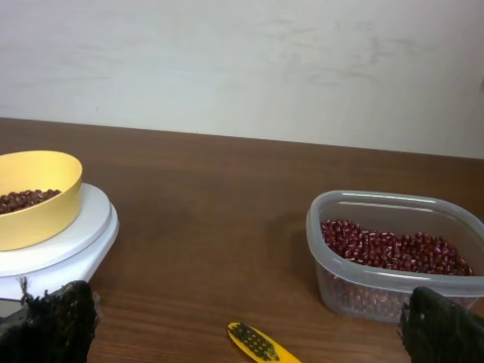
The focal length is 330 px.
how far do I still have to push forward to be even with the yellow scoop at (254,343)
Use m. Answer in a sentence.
Looking down the gripper's axis, the fingertips are behind the yellow scoop at (254,343) by 0.106 m.
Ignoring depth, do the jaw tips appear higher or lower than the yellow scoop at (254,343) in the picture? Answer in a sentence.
The jaw tips are higher in the picture.
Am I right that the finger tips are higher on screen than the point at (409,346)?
Yes.
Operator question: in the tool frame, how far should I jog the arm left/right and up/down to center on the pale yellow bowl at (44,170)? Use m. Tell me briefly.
Go 0.229 m to the left and 0.066 m down.
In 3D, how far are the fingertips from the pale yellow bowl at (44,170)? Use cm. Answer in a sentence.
The Euclidean distance from the gripper fingertips to the pale yellow bowl at (44,170) is 34.7 cm.
